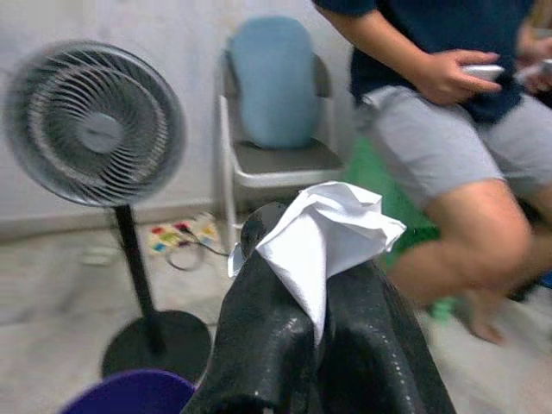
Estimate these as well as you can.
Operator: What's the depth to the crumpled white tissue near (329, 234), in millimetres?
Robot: It's roughly 63 mm from the lens.
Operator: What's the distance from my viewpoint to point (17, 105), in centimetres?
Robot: Roughly 50.9 cm from the viewpoint.
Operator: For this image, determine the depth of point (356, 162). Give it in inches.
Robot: Around 39.5 in.
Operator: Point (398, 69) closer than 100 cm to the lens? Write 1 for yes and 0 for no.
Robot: 1
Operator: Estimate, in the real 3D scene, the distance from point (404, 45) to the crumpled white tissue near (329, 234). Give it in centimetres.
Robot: About 73.8 cm, straight-line.
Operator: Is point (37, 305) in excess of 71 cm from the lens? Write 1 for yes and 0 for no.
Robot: 1
